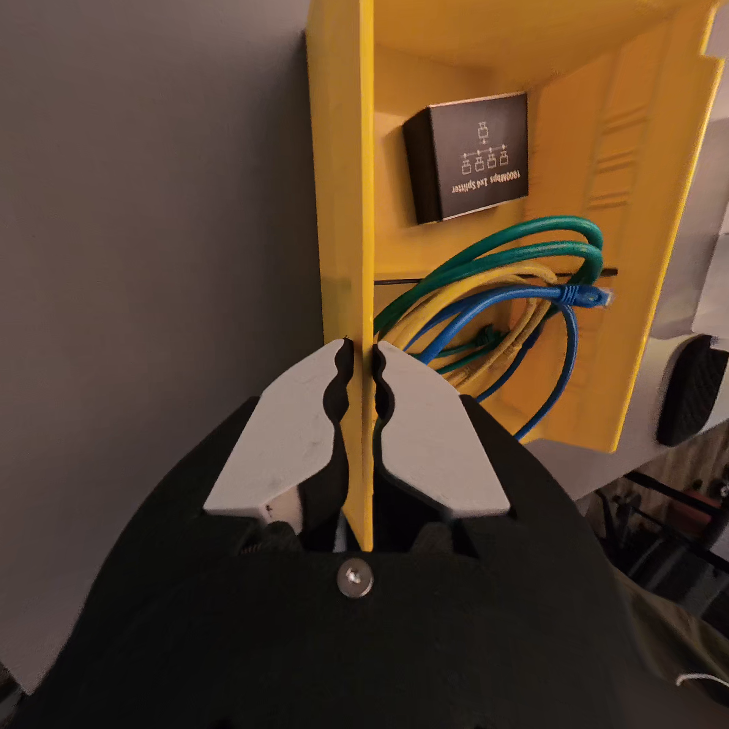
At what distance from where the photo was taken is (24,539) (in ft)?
0.597

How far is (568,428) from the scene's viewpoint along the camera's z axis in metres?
0.245

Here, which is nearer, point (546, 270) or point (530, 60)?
point (546, 270)

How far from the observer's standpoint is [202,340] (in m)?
0.191

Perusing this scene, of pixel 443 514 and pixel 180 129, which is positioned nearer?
pixel 443 514

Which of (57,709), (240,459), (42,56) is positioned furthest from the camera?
(42,56)

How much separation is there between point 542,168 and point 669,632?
1.693 feet

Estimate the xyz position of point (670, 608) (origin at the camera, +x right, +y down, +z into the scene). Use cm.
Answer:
(38.7, 30.9, 38.7)

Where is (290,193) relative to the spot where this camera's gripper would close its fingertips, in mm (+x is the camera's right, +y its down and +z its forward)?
(-45, -96, 45)

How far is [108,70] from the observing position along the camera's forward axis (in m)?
0.143

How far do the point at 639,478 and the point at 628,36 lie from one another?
108.4cm

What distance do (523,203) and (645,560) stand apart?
93.75 inches

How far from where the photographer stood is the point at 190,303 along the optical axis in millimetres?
183

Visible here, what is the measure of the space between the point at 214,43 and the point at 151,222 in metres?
0.095

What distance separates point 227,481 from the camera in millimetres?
70

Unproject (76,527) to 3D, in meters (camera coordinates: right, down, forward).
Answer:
(-0.180, 0.102, 0.191)

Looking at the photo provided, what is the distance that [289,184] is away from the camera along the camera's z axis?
18.7 cm

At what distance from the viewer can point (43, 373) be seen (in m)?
0.164

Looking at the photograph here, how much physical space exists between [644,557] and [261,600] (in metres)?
2.536

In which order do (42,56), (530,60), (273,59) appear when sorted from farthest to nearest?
(530,60) → (273,59) → (42,56)

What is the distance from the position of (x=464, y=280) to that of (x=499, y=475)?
102 mm

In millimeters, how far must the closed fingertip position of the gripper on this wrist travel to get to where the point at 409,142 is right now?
145

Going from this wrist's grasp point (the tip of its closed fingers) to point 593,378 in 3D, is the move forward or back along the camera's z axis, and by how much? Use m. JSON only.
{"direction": "forward", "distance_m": 0.082}

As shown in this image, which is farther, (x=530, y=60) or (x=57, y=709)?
(x=530, y=60)

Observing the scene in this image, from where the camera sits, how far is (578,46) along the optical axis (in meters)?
0.181

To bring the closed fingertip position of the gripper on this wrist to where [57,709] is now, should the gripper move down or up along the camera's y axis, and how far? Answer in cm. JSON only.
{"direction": "down", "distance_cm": 5.5}

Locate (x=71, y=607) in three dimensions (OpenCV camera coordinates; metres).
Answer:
(-0.195, 0.161, 0.203)
